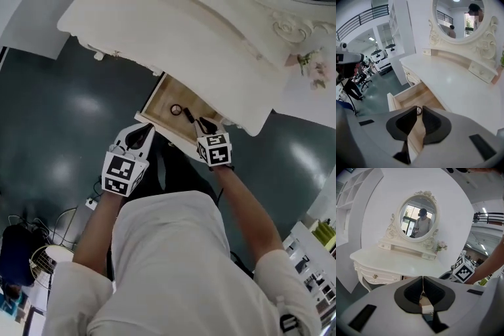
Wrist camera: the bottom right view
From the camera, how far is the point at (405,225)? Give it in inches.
approximately 22.8 inches
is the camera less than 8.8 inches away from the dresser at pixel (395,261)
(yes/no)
no
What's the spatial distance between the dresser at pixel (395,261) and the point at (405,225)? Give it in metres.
approximately 0.452 metres
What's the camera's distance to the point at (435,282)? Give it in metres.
approximately 0.074 metres
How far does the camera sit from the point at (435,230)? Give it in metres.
approximately 0.610 metres
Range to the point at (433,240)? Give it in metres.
approximately 0.658 metres
